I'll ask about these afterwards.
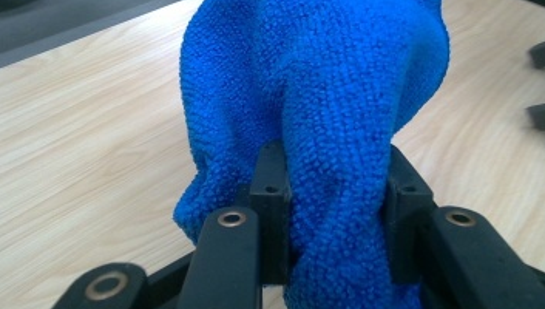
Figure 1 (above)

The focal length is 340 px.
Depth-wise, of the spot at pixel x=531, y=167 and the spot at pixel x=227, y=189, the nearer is the spot at pixel x=227, y=189.
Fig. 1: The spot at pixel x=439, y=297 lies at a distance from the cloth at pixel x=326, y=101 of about 5.1 cm.
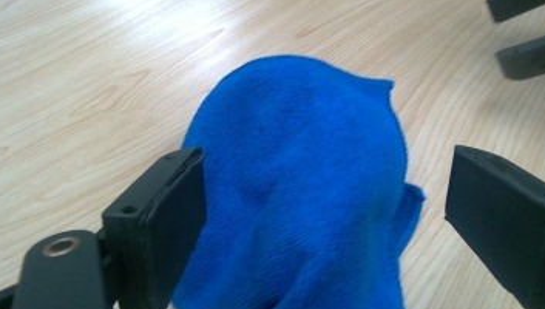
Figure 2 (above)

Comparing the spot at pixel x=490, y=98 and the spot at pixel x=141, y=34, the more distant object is the spot at pixel x=141, y=34.
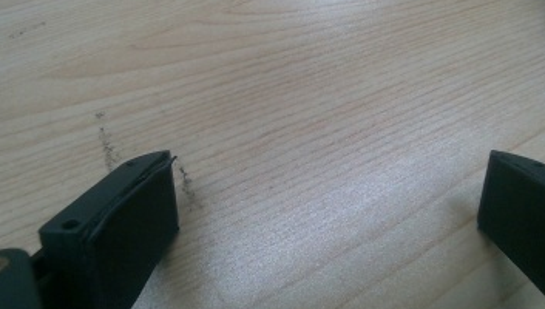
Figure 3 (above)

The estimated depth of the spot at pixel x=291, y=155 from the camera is 10.8 cm.
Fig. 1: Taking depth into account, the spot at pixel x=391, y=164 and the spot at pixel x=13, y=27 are 180.4 cm apart.
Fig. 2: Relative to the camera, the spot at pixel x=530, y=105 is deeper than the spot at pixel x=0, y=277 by 5.7 cm.
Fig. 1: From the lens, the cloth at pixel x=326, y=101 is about 8.5 cm away.
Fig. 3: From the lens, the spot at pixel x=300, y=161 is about 10.7 cm away.
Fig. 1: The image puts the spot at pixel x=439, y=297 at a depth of 6.5 cm.
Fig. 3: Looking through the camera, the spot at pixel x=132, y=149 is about 11.3 cm away.
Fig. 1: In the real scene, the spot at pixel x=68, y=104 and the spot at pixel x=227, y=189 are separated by 26.9 cm, point to point.
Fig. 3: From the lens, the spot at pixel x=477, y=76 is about 11.7 cm away.
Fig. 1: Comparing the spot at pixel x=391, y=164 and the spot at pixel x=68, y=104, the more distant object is the spot at pixel x=68, y=104.
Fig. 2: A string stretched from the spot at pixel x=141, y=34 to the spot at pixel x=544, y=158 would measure 30.5 cm.
